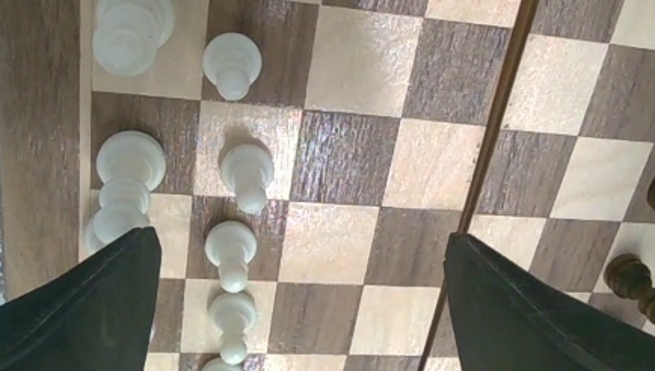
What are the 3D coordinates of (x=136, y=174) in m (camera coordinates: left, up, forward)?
(0.053, 0.003, 0.180)

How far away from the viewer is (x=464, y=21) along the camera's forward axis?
184mm

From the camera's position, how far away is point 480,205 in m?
0.215

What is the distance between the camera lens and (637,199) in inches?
8.95

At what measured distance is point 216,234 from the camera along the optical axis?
198 millimetres

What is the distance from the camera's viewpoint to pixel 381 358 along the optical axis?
0.239 meters

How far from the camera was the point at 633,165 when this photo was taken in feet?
0.721

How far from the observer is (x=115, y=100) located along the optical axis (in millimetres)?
178

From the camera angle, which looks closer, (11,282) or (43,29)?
(43,29)

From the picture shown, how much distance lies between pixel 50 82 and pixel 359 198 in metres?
0.097

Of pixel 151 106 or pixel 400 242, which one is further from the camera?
pixel 400 242

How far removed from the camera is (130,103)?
0.179 m

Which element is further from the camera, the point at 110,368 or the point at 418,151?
the point at 418,151

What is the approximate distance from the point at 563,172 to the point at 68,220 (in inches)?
6.21

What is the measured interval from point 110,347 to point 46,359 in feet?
0.090

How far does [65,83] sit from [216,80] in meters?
0.041

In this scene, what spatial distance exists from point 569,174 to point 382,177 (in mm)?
65

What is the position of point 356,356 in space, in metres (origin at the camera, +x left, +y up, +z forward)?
(-0.010, -0.062, 0.236)

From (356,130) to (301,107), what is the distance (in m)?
0.019

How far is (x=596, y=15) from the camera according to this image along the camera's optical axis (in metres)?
0.191

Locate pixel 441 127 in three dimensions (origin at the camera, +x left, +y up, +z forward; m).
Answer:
(-0.035, 0.018, 0.198)

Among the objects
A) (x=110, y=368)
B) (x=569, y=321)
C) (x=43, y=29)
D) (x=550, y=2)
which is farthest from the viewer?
(x=550, y=2)

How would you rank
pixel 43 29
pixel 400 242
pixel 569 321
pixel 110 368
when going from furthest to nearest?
pixel 400 242
pixel 43 29
pixel 110 368
pixel 569 321
